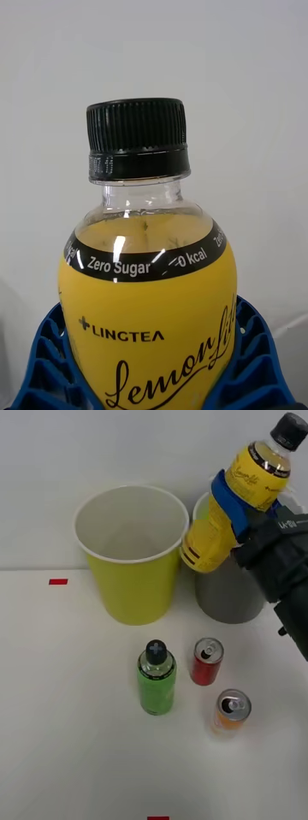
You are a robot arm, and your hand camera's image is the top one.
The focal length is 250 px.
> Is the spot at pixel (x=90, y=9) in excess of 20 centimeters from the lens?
yes
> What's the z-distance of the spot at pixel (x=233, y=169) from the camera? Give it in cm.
29.0 centimeters
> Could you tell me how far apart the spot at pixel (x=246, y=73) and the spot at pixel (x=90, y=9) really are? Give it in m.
0.226 meters
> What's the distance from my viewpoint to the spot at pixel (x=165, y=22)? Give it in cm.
31.1 centimeters
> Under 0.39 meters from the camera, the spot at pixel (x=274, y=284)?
yes
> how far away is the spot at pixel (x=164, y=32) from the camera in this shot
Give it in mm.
312 millimeters
